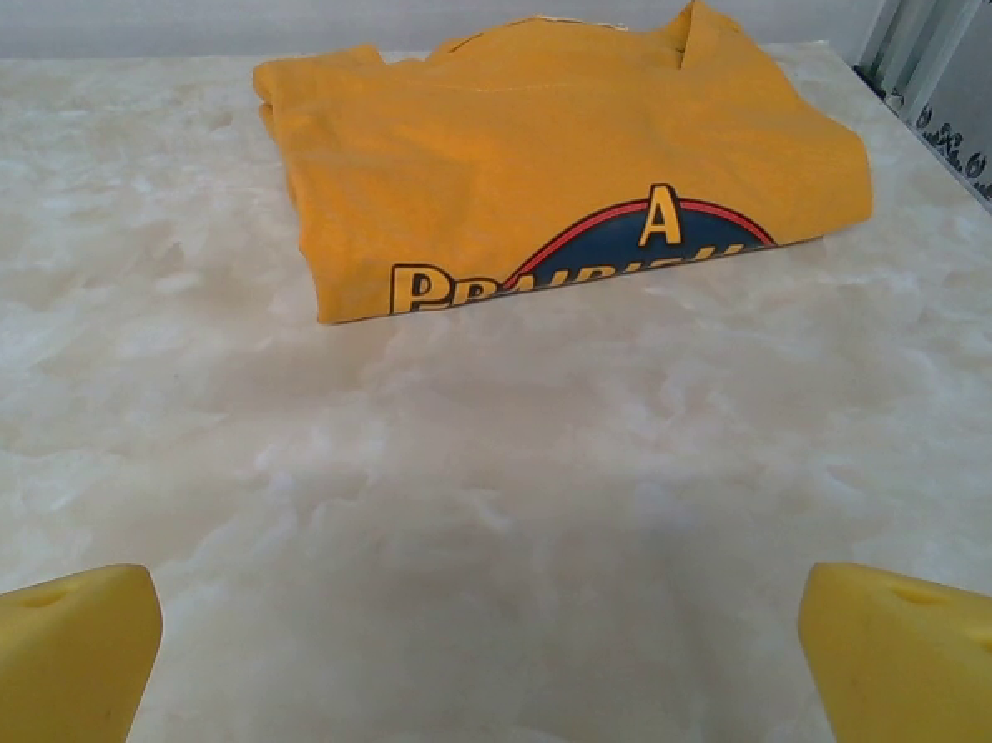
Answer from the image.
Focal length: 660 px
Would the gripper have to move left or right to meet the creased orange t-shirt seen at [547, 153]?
right

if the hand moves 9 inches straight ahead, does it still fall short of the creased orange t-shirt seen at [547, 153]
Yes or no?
No

